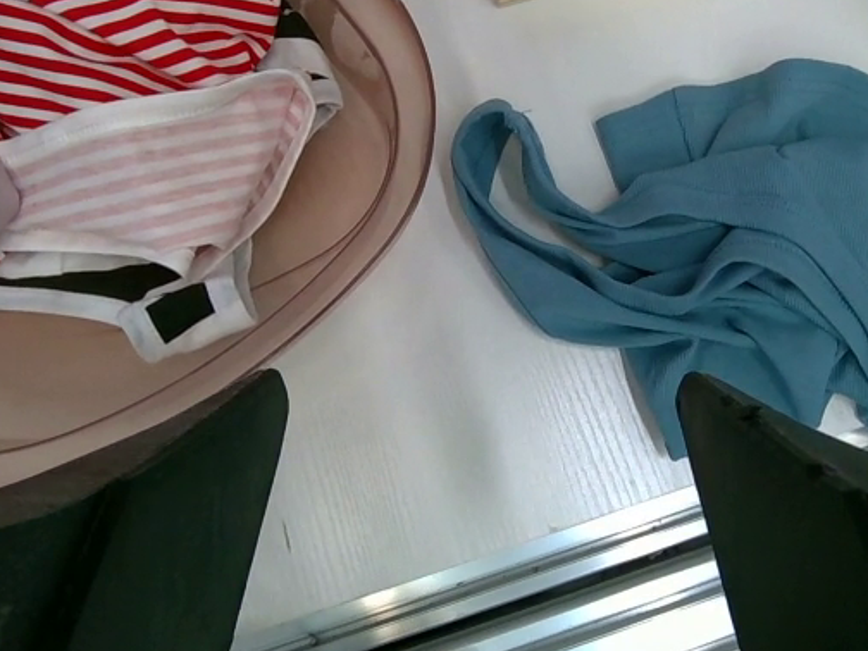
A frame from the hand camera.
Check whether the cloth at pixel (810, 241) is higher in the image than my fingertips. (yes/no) Yes.
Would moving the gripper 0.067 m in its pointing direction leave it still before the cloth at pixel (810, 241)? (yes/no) Yes.
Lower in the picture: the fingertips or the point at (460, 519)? The point at (460, 519) is lower in the picture.
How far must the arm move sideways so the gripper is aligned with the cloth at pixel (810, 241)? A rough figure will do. I'd say 0.16 m to the right.
